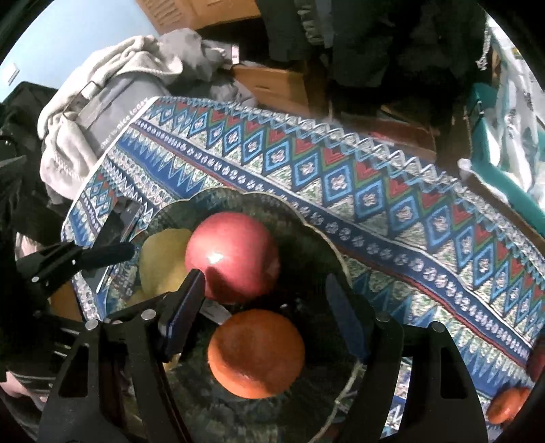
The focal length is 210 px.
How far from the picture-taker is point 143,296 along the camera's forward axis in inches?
6.34

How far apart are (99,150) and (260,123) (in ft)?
1.324

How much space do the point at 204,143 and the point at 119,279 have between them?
0.739ft

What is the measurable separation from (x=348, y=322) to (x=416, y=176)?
0.158m

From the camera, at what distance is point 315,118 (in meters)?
0.662

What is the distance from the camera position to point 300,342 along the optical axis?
4.65 inches

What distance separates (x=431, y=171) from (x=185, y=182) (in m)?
0.289

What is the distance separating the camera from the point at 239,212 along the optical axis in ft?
0.506

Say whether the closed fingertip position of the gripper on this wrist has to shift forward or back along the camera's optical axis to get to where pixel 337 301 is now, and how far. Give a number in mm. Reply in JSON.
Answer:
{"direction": "back", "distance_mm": 35}

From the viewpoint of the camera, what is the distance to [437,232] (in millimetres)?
124

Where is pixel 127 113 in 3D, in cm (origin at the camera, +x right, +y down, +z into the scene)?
(-31.7, -24.8, 36.6)

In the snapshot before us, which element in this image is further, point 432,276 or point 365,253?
point 365,253

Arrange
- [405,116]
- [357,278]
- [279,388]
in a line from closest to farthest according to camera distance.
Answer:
1. [279,388]
2. [357,278]
3. [405,116]

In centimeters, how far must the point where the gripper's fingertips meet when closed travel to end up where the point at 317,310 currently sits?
5.7

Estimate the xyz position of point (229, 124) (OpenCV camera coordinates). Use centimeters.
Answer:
(-4.5, -12.7, 25.7)

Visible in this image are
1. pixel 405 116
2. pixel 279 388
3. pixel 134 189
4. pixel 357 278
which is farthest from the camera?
pixel 405 116

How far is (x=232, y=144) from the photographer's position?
249mm

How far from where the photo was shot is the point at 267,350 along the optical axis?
0.108 meters

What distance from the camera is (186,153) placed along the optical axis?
27.4 cm

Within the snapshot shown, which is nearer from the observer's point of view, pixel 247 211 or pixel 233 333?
pixel 233 333

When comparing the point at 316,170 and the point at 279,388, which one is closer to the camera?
the point at 279,388

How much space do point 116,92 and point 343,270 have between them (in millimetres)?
530

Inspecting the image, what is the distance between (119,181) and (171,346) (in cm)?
36.2

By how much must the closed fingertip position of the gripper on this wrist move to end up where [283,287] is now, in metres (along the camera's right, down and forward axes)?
(0.015, 0.019, 0.037)

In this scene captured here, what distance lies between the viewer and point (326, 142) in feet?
0.657

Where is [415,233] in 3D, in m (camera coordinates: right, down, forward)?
(0.121, 0.011, 0.136)

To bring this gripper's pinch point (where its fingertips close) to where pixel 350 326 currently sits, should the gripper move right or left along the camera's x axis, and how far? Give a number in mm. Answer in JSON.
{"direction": "right", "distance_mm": 36}
